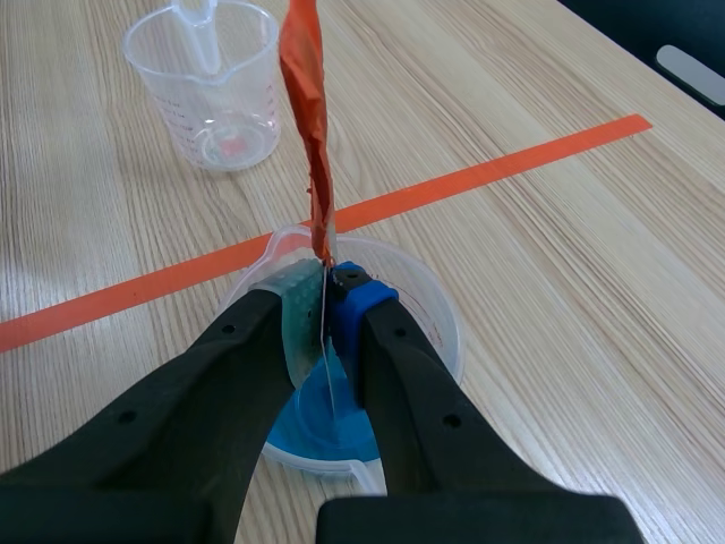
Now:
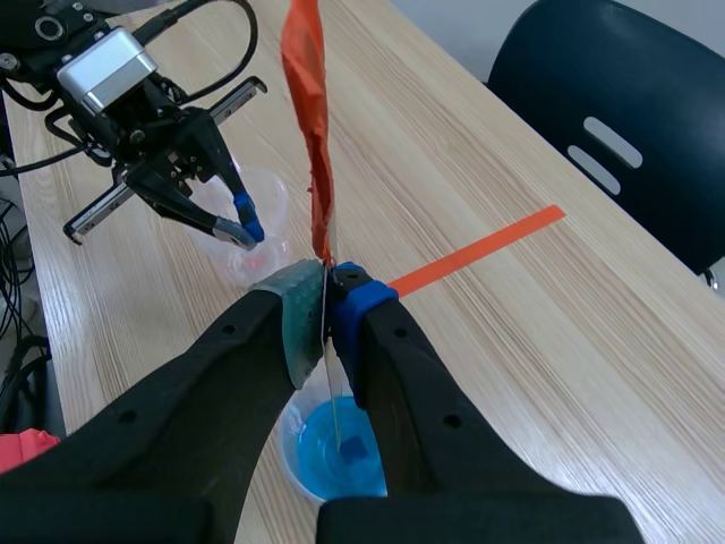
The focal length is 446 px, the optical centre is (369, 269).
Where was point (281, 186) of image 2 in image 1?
[272, 23]
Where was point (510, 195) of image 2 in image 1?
[577, 100]
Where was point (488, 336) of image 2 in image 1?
[552, 260]
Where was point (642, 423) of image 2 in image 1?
out of view
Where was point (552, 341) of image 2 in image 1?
[644, 274]
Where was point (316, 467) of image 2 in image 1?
[281, 416]
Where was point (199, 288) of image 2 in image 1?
[150, 172]
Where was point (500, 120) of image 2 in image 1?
[562, 24]
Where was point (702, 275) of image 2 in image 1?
out of view
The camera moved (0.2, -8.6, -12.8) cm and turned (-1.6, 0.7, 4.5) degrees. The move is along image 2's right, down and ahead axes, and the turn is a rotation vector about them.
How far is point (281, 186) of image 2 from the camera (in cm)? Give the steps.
Same point in image 1: (272, 23)
Lens distortion: small
Corrected for the turn = (272, 23) rotated by (1.6, -0.7, -4.5) degrees = (245, 15)
Parallax in y = 15 - 186 = -171 px
Pixels from centre = 15 - 269 = -254 px
Depth = (focal length × move down - pixels from centre × move ahead) / parallax = (446 × (-8.6) - (-254) × (-12.8)) / (-171) = (-3835.6 - 3251.2) / (-171) = -7086.8 / (-171) = 41.4 cm
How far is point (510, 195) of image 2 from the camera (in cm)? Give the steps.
Same point in image 1: (577, 100)
Lens distortion: small
Corrected for the turn = (577, 100) rotated by (1.6, -0.7, -4.5) degrees = (558, 71)
Parallax in y = 71 - 195 = -124 px
Pixels from centre = 71 - 269 = -198 px
Depth = (focal length × move down - pixels from centre × move ahead) / parallax = (446 × (-8.6) - (-198) × (-12.8)) / (-124) = (-3835.6 - 2534.4) / (-124) = -6370 / (-124) = 51.4 cm
